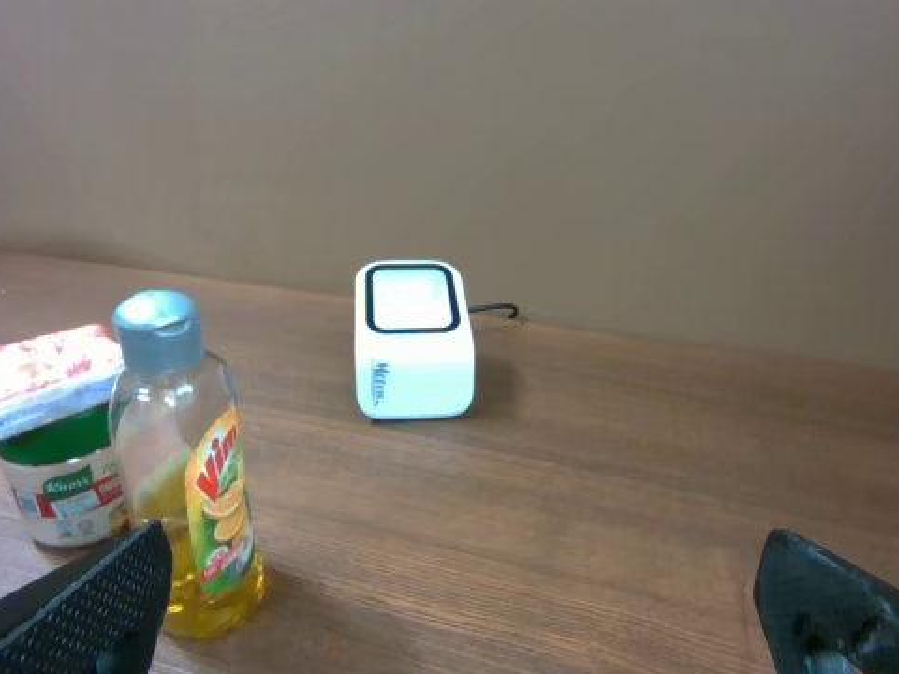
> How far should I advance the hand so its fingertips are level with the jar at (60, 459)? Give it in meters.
Something like 0.178 m.
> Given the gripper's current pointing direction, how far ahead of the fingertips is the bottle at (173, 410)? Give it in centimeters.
13.6 cm more.
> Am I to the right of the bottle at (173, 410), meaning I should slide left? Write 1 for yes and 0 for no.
1
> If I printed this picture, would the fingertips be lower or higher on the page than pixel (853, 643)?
In the picture, the fingertips appear higher than pixel (853, 643).
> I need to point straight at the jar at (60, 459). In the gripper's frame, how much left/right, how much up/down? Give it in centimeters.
The alignment correction needed for the jar at (60, 459) in gripper coordinates is 20.5 cm to the left and 11.3 cm down.
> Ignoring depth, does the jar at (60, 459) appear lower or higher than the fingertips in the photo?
The jar at (60, 459) is higher in the photo.
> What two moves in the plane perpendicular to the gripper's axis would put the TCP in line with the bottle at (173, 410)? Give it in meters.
Shift 0.118 m to the left and 0.058 m down.
